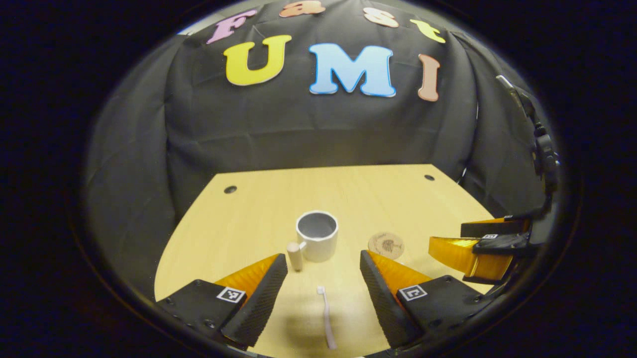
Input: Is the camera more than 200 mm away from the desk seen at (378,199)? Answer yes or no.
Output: yes
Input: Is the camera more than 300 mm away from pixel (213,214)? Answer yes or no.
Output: yes
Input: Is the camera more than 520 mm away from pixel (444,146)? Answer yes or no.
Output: yes
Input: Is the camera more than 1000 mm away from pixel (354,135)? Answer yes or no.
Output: no
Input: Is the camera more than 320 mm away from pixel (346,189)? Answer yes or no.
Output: yes
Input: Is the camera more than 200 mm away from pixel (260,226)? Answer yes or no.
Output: yes
